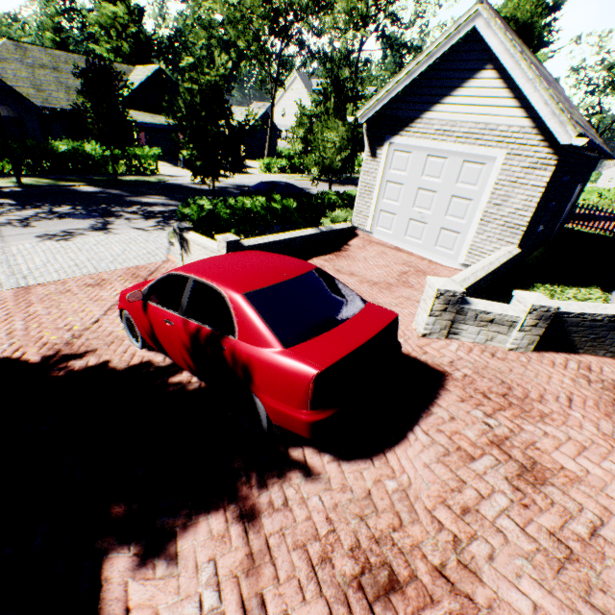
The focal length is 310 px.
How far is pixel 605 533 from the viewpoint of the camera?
2.63 metres

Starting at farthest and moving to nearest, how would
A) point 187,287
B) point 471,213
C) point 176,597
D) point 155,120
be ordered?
point 155,120, point 471,213, point 187,287, point 176,597

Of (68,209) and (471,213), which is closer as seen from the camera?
(471,213)

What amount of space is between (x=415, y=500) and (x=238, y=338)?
2211 mm

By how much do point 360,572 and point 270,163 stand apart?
32.9 m

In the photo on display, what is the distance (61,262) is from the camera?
9328 mm

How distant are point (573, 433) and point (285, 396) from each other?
11.3 feet

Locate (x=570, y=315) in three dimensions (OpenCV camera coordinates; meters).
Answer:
(3.98, 0.12, 4.66)

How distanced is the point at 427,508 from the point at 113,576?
8.27 feet

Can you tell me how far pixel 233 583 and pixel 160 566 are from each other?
596 millimetres

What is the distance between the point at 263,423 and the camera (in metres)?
3.12

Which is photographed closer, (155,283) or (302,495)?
(302,495)

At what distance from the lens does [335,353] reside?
2822 millimetres

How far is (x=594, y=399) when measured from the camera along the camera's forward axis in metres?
4.11

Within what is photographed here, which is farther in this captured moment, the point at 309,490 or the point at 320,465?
the point at 320,465

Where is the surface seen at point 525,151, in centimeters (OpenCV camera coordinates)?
(520, -373, 734)

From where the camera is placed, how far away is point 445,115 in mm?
8289

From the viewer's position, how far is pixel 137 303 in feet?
15.1

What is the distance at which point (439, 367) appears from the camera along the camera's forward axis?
14.3ft

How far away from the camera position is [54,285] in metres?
8.10

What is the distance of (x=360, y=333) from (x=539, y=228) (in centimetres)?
994

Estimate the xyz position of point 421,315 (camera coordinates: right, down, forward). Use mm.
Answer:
(1865, 134, 5035)

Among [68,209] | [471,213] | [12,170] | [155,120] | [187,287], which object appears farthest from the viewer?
[155,120]
